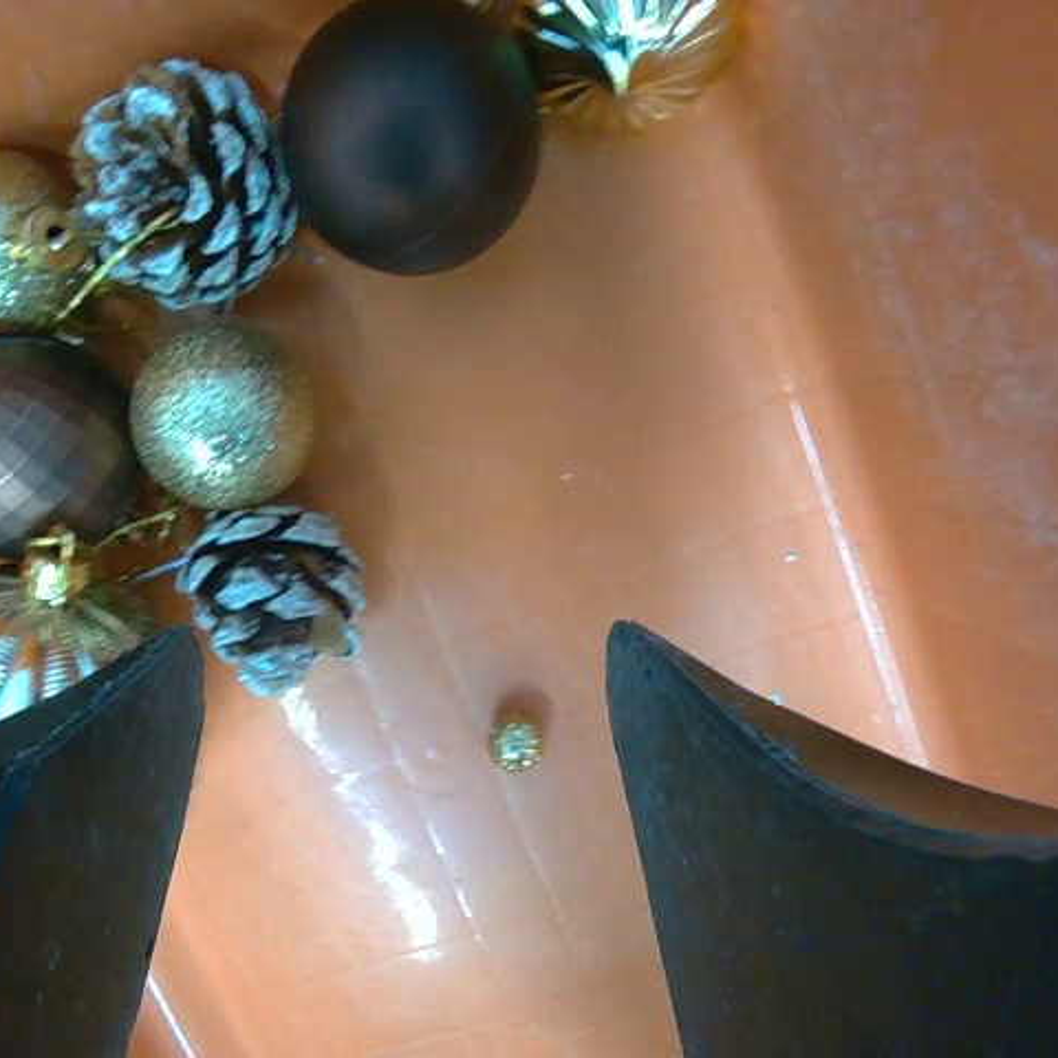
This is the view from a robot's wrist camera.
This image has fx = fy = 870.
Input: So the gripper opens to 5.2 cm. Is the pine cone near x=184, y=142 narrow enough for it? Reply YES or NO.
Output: YES
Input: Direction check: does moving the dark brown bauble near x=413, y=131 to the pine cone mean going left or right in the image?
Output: left
